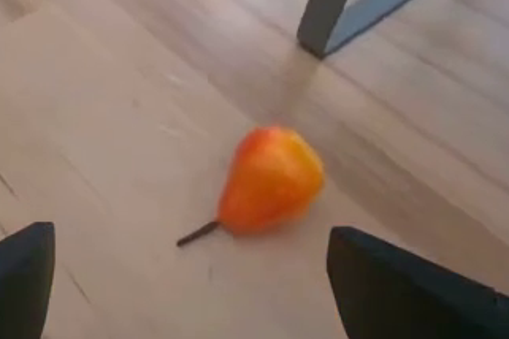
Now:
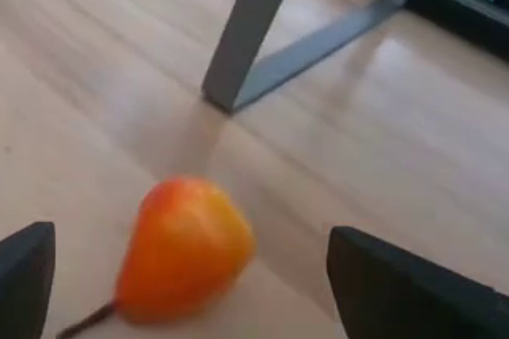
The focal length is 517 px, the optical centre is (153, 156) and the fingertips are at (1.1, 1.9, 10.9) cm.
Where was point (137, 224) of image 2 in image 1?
[233, 162]
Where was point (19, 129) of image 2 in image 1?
[143, 86]
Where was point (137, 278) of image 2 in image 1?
[232, 203]
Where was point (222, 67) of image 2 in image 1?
[314, 14]
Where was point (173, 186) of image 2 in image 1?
[261, 133]
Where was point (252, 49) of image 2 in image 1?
out of view
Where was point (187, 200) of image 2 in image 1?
[272, 144]
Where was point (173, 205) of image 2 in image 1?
[260, 148]
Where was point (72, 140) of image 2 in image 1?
[185, 92]
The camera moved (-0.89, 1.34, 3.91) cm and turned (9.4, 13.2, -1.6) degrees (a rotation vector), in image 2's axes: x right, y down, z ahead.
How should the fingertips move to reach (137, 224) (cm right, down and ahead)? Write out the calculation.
Match in image 1: (233, 162)
Lens distortion: small
With the camera's turn undone = (233, 162) rotated by (-9.4, -13.2, 1.6) degrees = (112, 248)
Disparity in x = 112 - 137 = -25 px
Pixels from centre = 112 - 153 = -41 px
Depth = (focal length * move right - pixels from centre * move ahead) / disparity = (517 * (-0.89) - (-41) * 3.91) / (-25) = (-460.13 - (-160.31)) / (-25) = -299.82 / (-25) = 12.0 cm
Right of the camera = (x - centre x) * depth / focal length = (137 - 153) * 12.0 / 517 = -0.4 cm
Down from the camera = (y - centre y) * depth / focal length = (224 - 156) * 12.0 / 517 = 1.6 cm
From the fingertips = (right, down, depth) - fingertips = (-0.4, 1.6, 12.0) - (1.1, 1.9, 10.9) = (-1.5, -0.3, 1.1) cm
Would closing now pinch that exact spot? maybe
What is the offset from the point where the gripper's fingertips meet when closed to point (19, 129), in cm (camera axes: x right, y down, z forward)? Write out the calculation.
Match in image 1: (143, 86)
Lens distortion: small
With the camera's turn undone = (143, 86) rotated by (-9.4, -13.2, 1.6) degrees = (22, 169)
Disparity in y = 169 - 129 = 40 px
Pixels from centre = 169 - 156 = 13 px
Depth = (focal length * move down - pixels from centre * move ahead) / disparity = (517 * 1.34 - 13 * 3.91) / 40 = (692.78 - 50.83) / 40 = 641.95 / 40 = 16.0 cm
Right of the camera = (x - centre x) * depth / focal length = (19 - 153) * 16.0 / 517 = -4.1 cm
Down from the camera = (y - centre y) * depth / focal length = (129 - 156) * 16.0 / 517 = -0.8 cm
From the fingertips = (right, down, depth) - fingertips = (-4.1, -0.8, 16.0) - (1.1, 1.9, 10.9) = (-5.2, -2.7, 5.1) cm
Would closing now pinch that exact spot? no
